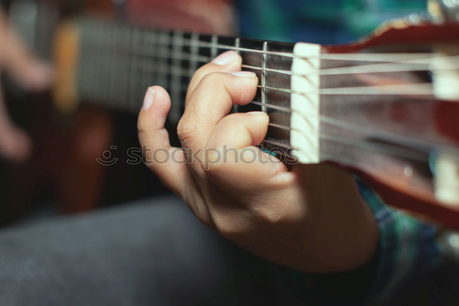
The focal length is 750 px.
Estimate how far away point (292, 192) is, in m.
0.33
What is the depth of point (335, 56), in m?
0.32
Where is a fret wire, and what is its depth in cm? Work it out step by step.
Position in the image: (176, 77)
Edge pixels: (175, 119), (178, 31)
Span in pixels = √((178 - 175)² + (119 - 31)²) = 88 px
Physical span ≈ 4.9 cm
Depth = focal length · physical span / span in pixels = 750 · 4.9 / 88 = 41.8 cm
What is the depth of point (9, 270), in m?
0.43
